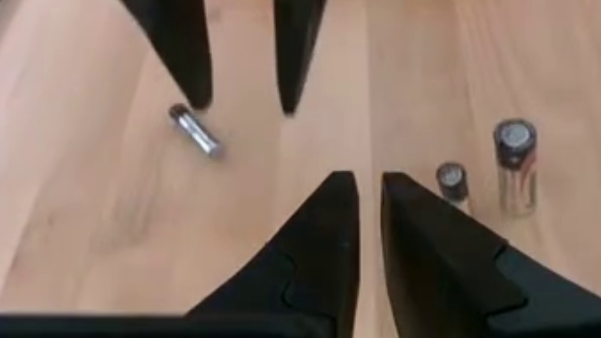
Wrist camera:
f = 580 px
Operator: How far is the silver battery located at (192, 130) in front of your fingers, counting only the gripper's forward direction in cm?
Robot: 18.3 cm
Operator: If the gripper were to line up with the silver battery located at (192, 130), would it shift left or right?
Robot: left
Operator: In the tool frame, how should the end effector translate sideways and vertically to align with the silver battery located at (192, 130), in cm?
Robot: left by 8.1 cm; down by 6.6 cm
